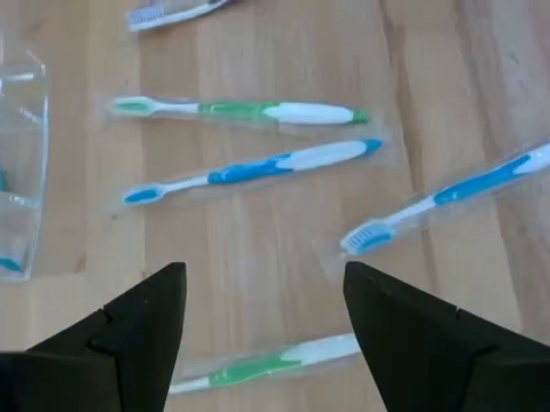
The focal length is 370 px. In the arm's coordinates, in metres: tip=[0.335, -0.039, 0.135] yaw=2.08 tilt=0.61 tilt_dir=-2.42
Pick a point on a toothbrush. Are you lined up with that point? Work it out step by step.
Toothbrush: at (321, 156)
Where the gripper would land if lowered vertically: (278, 290)
Offset right in the image ~ 0.033 m
Offset up in the image ~ 0.087 m
Image right, in the arm's axes = (cos(yaw), sin(yaw)) = (cos(2.08), sin(2.08)) = (-0.487, 0.873)
Image up, in the arm's axes = (-sin(yaw), cos(yaw)) = (-0.873, -0.487)
Move = offset right * image right + offset up * image up = 0.033 * (-0.487, 0.873) + 0.087 * (-0.873, -0.487) = (-0.092, -0.014) m
Target = tip + move = (0.335, -0.039) + (-0.092, -0.014) = (0.243, -0.053) m
Length of the move = sqrt((-0.092)**2 + (-0.014)**2) = 0.093 m
Lined up (within 0.02 m)? 0.093 >= 0.02, so no
